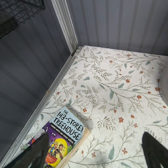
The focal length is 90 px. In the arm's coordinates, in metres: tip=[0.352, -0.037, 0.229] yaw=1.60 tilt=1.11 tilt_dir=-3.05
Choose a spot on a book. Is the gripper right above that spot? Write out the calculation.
Book: pixel (60, 136)
Going straight down, the gripper lands at: (103, 152)
Gap right in the image: about -0.122 m
Gap up in the image: about 0.037 m
Image right, in the arm's axes = (cos(yaw), sin(yaw)) = (cos(1.60), sin(1.60)) = (-0.029, 1.000)
Image up, in the arm's axes = (-sin(yaw), cos(yaw)) = (-1.000, -0.029)
Move = gap right * image right + gap up * image up = -0.122 * (-0.029, 1.000) + 0.037 * (-1.000, -0.029) = (-0.033, -0.123) m
Target = tip + move = (0.352, -0.037) + (-0.033, -0.123) = (0.319, -0.160) m
Distance to move = sqrt((-0.033)^2 + (-0.123)^2) = 0.127 m
Lined up (within 0.02 m)? 0.127 >= 0.02, so no
